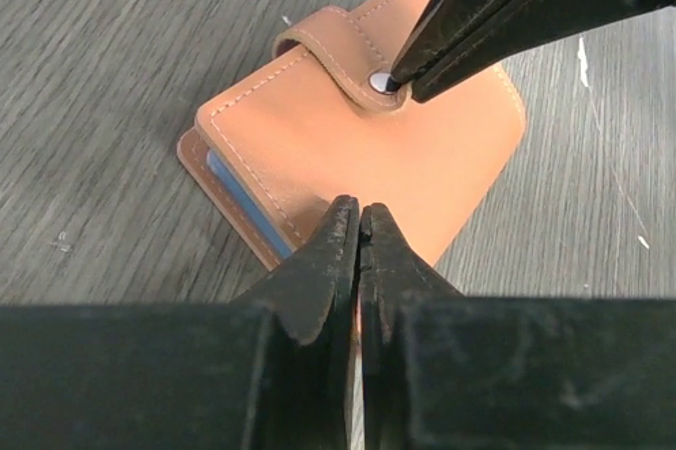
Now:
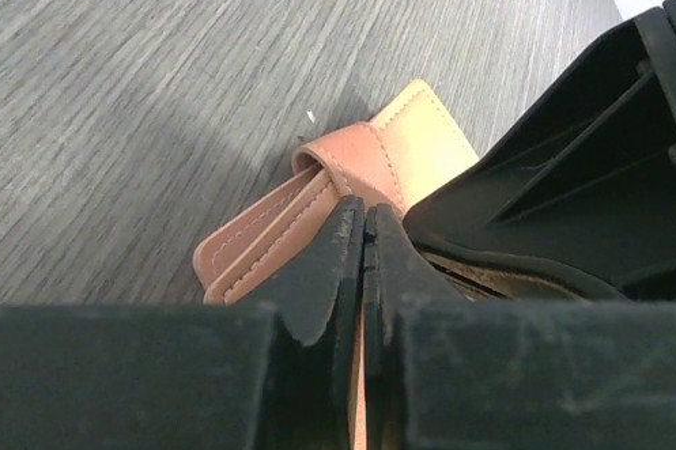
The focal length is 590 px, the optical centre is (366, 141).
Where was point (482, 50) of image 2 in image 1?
out of view
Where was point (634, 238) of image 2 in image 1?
moved
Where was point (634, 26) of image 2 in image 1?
moved
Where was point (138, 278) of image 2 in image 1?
[125, 169]
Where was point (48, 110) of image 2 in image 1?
[23, 40]
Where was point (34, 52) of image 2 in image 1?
out of view
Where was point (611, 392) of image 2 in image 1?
on the gripper
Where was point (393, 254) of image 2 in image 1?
on the gripper
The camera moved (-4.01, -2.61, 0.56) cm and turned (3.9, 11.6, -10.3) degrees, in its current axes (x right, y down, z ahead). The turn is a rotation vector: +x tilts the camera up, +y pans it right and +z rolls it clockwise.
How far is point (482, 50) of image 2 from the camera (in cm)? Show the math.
Match in image 1: out of view, so can't triangulate
Depth ≈ 28.2 cm
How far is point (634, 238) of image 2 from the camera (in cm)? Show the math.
Match in image 1: it moved, so can't triangulate
Depth ≈ 9.7 cm
